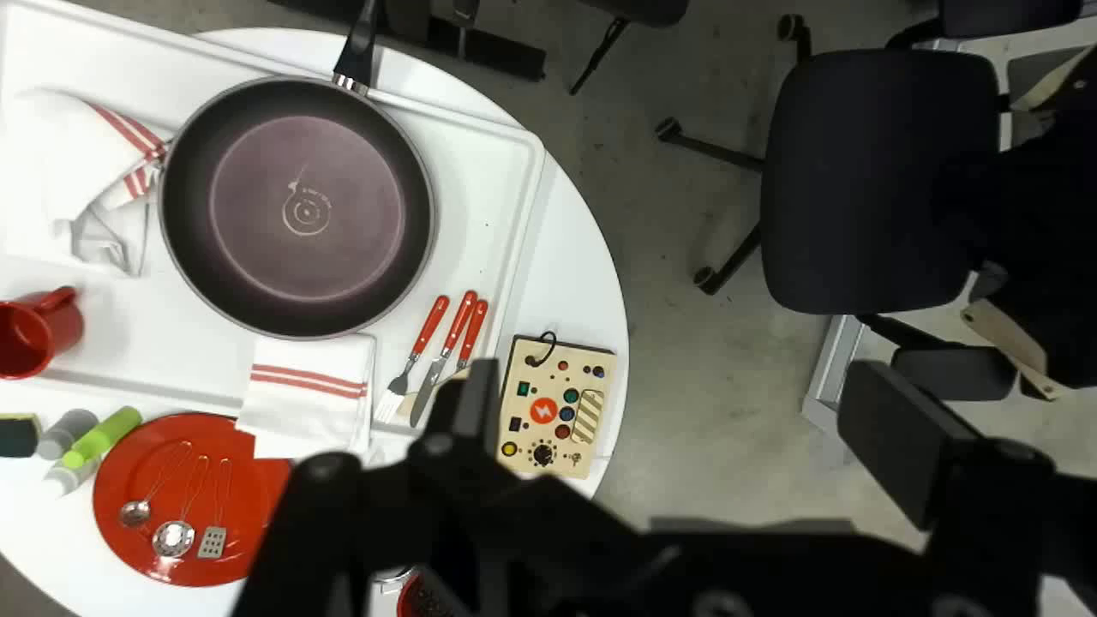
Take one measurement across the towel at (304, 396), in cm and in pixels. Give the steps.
True size ≈ 16.1 cm
Opposite edges: (246, 396), (371, 396)
Size in the image = 371 - 246 = 125 px
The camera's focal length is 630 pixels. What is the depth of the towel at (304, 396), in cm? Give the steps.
Distance from the camera = focal length * true size / size in the image = 630 * 16.1 / 125 = 81.1 cm
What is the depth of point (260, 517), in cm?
86.6
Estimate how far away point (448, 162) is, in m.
0.798
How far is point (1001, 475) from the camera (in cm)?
10.8
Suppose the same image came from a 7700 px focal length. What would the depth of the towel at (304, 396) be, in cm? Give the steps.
Distance from the camera = focal length * true size / size in the image = 7700 * 16.1 / 125 = 991.8 cm
